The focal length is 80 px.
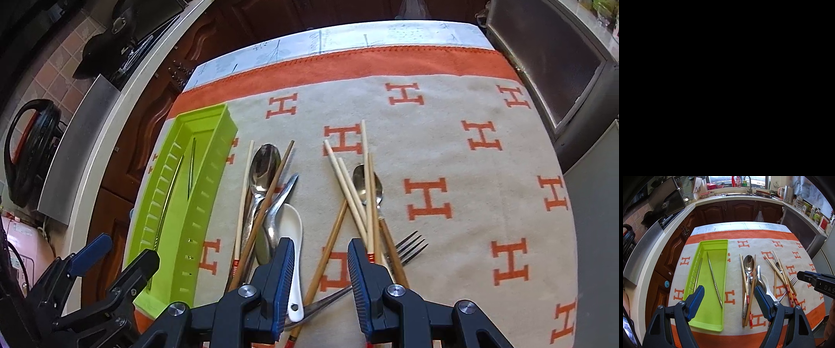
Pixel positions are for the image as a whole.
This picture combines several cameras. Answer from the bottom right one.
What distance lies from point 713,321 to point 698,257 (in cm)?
22.8

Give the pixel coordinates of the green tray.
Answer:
(725,268)

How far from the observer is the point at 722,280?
25.9 centimetres

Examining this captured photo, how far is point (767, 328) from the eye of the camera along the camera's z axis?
16.3 centimetres

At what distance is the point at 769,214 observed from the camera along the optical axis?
31.14 inches

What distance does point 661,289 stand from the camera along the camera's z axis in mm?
292

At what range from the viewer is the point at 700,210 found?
0.743 metres

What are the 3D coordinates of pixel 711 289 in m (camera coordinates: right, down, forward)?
(-0.053, 0.074, 0.244)

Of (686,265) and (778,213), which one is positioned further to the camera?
(778,213)

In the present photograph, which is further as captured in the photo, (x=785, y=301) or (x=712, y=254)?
(x=712, y=254)

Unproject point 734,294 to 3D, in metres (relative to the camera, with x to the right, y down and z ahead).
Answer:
(0.018, 0.087, 0.232)

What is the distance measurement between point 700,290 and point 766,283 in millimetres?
206

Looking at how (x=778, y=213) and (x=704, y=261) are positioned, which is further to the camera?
(x=778, y=213)

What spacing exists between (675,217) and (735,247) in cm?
56.1

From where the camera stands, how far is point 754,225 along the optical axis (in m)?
0.438

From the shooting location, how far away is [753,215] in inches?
32.80

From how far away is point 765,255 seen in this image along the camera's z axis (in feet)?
0.944

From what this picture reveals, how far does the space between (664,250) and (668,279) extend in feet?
0.521
